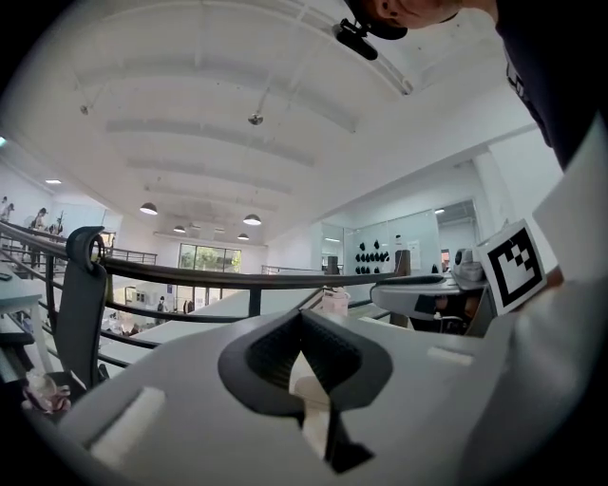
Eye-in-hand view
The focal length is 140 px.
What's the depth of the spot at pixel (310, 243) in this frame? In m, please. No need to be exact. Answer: Roughly 3.9 metres
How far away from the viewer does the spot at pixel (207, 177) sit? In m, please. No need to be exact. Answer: Roughly 3.8 metres
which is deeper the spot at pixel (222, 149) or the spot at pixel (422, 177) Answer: The spot at pixel (222, 149)
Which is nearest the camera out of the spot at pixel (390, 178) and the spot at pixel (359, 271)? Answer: The spot at pixel (390, 178)
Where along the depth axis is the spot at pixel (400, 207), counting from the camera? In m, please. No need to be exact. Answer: Roughly 3.3 metres
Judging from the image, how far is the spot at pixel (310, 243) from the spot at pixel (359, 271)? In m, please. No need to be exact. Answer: Roughly 1.9 metres
